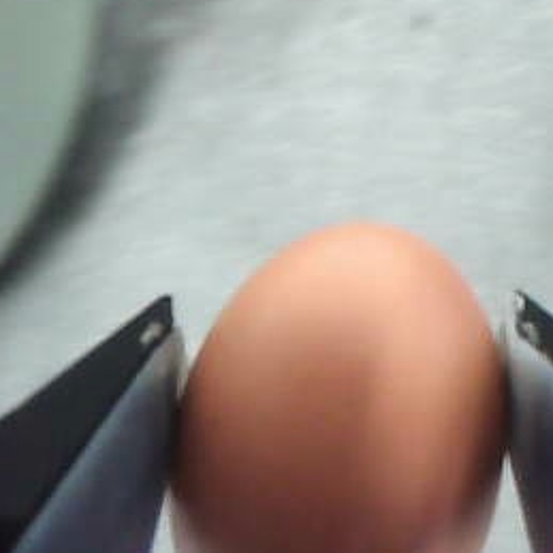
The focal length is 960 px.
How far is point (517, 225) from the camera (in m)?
0.276
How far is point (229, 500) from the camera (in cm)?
10.7
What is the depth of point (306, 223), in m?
0.291
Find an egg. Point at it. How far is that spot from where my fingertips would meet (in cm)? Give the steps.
Where the fingertips would meet: pixel (340, 321), depth ~ 13.4 cm
Egg: pixel (340, 428), depth ~ 10.5 cm
Forward = object depth - fingertip depth = 10.5 - 13.4 = -2.9 cm
Right of the fingertips ~ 0.0 cm
Down from the fingertips ~ 0.6 cm
Straight-line distance = sqrt(forward**2 + right**2 + down**2) = sqrt((-2.9)**2 + 0.0**2 + 0.6**2) = 3.0 cm
